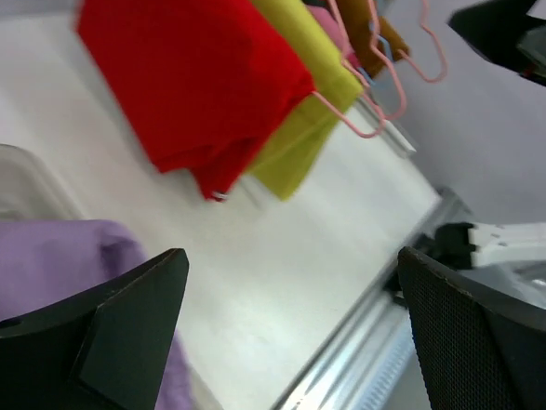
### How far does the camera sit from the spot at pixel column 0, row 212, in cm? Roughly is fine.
45

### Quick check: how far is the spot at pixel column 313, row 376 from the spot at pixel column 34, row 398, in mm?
545

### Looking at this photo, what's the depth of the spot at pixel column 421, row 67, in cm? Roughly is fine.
82

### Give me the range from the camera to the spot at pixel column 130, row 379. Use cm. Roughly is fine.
10

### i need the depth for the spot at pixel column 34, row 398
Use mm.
66

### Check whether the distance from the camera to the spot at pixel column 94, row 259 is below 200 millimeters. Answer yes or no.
no

